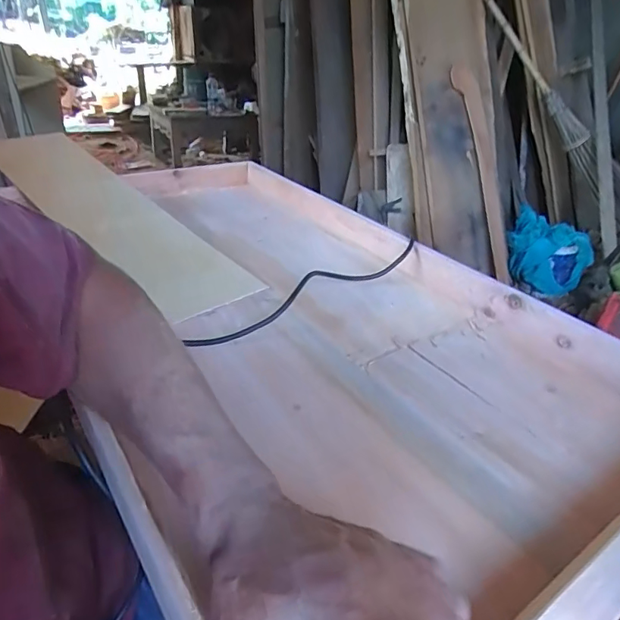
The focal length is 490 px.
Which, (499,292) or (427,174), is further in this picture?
(427,174)

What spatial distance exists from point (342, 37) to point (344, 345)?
1.806m

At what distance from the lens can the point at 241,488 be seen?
0.266 meters

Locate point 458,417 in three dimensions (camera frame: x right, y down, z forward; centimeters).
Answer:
(13.7, 9.9, 45.2)

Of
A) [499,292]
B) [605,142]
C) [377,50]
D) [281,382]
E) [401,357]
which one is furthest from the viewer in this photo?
[605,142]

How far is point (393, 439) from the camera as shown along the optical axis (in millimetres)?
432

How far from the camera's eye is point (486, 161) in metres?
1.567

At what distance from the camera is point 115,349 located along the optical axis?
1.027 ft

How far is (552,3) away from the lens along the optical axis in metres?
2.260

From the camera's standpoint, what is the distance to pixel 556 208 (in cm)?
224.8

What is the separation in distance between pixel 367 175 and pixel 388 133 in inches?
6.29

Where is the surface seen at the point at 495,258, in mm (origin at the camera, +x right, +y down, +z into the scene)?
(606, -170, 1597)

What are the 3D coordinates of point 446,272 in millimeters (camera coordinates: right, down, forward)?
(182, -50, 653)

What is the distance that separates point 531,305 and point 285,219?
1.482 feet

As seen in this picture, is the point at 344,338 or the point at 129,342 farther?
the point at 344,338

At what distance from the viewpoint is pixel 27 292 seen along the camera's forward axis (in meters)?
0.258

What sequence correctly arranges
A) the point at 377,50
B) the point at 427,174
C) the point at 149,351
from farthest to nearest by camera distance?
1. the point at 377,50
2. the point at 427,174
3. the point at 149,351

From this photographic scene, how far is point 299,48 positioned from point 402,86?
3.064 feet

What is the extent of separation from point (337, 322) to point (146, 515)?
32.1cm

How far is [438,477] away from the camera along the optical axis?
0.402 meters

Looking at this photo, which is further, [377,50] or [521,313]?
[377,50]

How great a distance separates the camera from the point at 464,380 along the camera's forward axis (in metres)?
0.499

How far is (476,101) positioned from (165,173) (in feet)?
3.752
